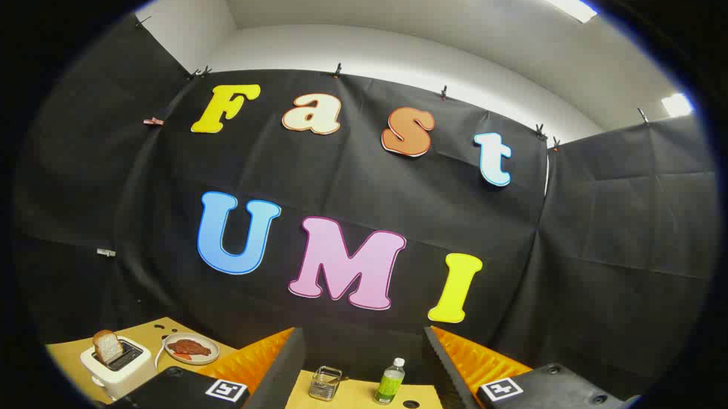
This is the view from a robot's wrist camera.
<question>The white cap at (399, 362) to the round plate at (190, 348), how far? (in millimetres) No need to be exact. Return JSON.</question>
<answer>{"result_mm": 687}</answer>
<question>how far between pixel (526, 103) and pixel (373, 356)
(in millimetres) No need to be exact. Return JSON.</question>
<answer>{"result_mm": 1738}</answer>
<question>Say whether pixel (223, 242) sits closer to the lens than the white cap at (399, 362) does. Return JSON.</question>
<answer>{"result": false}</answer>
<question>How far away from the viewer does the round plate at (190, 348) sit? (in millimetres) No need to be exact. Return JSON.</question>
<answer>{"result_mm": 514}</answer>
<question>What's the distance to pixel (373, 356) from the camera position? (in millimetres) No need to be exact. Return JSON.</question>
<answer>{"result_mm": 718}</answer>
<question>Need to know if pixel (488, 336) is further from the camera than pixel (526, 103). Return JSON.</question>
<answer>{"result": false}</answer>
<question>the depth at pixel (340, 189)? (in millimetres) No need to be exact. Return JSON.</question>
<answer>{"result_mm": 831}</answer>
